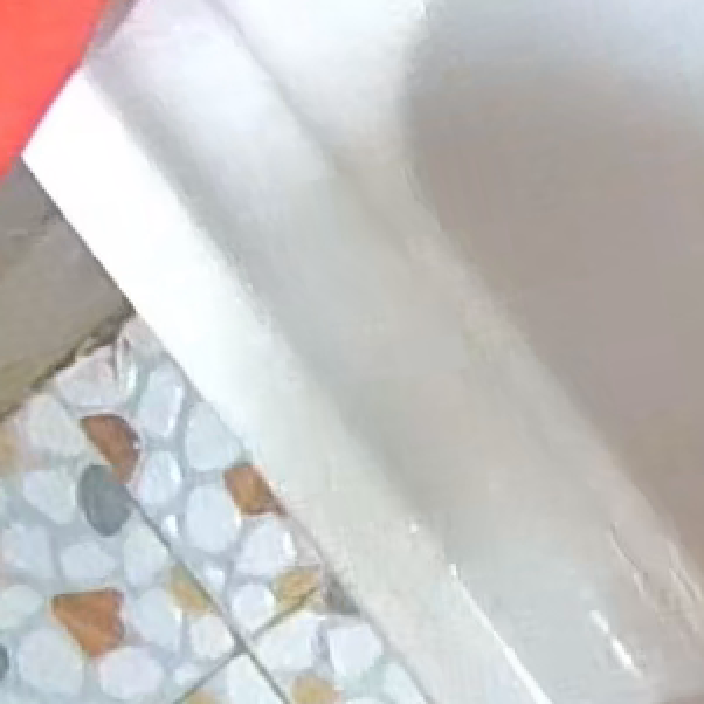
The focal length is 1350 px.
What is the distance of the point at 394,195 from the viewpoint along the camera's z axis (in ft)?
1.194

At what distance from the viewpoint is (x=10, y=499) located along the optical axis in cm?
132.4

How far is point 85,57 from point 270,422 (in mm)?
107

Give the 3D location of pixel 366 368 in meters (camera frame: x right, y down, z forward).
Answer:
(0.004, 0.004, 0.348)

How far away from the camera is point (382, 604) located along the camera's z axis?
13.56 inches

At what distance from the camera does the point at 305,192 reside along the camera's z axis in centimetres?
36.4

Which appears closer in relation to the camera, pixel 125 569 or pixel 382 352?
pixel 382 352

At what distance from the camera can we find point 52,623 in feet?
4.448

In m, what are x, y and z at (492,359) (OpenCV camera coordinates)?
(0.037, 0.002, 0.355)

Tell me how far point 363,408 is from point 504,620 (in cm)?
6.5

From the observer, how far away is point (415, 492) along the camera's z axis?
1.133 ft

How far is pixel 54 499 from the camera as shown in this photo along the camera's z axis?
51.39 inches

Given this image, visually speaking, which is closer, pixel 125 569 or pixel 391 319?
pixel 391 319

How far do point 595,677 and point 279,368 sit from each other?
112 millimetres

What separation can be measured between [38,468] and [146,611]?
16.5 cm

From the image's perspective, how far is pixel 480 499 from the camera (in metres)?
0.348

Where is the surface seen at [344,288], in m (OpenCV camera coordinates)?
(-0.002, -0.017, 0.355)

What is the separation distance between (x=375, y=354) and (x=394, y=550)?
50mm

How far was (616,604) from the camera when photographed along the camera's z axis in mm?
348

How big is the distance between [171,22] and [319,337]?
0.313ft
